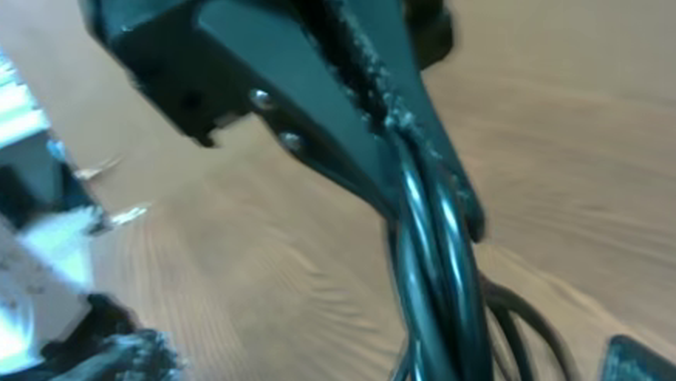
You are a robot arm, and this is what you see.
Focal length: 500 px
nearer of the spot at (401, 222) and the spot at (492, 203): The spot at (401, 222).
measured depth of the spot at (259, 243): 0.73 m.
camera range to the spot at (0, 229): 0.38 m.
farther from lens, the spot at (92, 54) or the spot at (416, 188): The spot at (92, 54).
